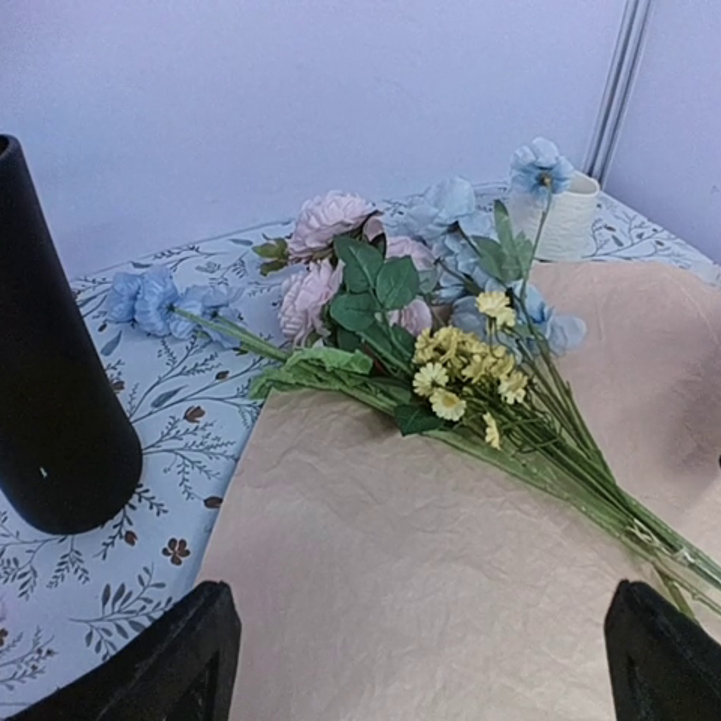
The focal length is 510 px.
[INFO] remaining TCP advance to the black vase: 96 mm
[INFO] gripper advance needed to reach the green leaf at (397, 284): 284 mm
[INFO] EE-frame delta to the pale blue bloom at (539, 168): 105 mm right / 52 mm up / 400 mm forward
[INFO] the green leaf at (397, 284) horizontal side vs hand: Left
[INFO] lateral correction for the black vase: 178 mm left
